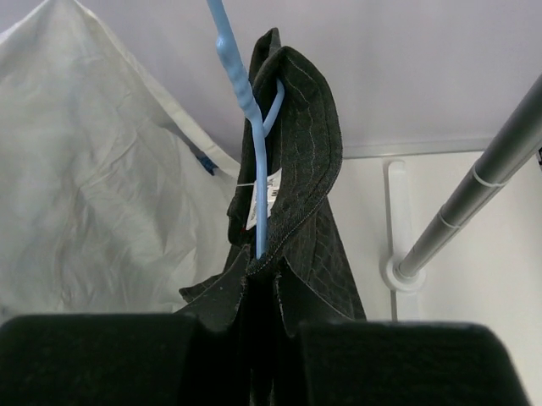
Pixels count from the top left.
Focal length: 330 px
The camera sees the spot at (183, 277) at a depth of 459 millimetres.
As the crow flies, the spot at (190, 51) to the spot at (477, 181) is 374 millimetres.
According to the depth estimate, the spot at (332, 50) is 420 millimetres from the camera.
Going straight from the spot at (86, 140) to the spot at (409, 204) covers 452 millimetres.
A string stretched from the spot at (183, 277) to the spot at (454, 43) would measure 460 millimetres.
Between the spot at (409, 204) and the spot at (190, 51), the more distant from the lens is the spot at (409, 204).
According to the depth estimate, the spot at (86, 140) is 299 millimetres from the camera.
